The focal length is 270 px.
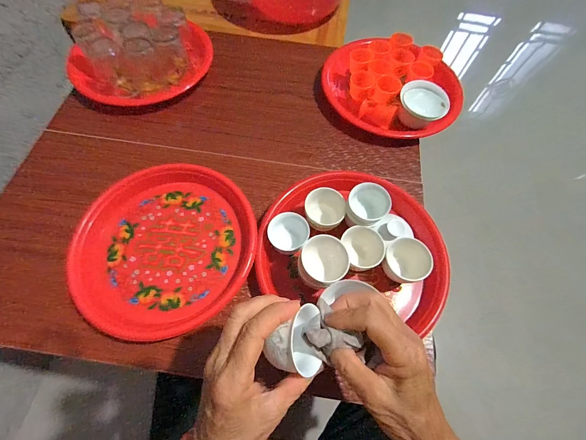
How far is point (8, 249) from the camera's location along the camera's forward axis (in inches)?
14.81

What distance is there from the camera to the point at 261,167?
0.456 meters

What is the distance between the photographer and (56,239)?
0.383 m

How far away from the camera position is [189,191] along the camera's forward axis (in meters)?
0.418

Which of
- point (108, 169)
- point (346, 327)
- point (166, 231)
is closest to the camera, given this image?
point (346, 327)

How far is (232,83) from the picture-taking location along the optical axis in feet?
1.765

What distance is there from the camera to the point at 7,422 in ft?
2.250

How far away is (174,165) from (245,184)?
11.0cm

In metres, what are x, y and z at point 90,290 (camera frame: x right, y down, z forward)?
(-0.257, 0.090, 0.346)

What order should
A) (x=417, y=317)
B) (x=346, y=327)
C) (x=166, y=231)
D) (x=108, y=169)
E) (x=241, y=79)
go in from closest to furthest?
(x=346, y=327)
(x=417, y=317)
(x=166, y=231)
(x=108, y=169)
(x=241, y=79)

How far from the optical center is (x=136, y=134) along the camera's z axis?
46.5cm

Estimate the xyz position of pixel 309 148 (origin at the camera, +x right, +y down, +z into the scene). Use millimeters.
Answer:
(28, -121, 462)

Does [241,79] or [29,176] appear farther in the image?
[241,79]

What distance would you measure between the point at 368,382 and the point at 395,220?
230mm

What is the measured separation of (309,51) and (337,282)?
50.1 cm

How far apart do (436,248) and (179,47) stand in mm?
567

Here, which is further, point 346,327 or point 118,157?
point 118,157

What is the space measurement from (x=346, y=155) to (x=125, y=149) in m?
0.367

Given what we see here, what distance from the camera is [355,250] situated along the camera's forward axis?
0.387 m

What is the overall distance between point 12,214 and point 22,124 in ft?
1.107

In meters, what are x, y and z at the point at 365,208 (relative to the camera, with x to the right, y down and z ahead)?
(0.104, -0.017, 0.394)

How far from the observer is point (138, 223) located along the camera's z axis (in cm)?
39.8

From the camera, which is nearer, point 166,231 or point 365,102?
point 166,231
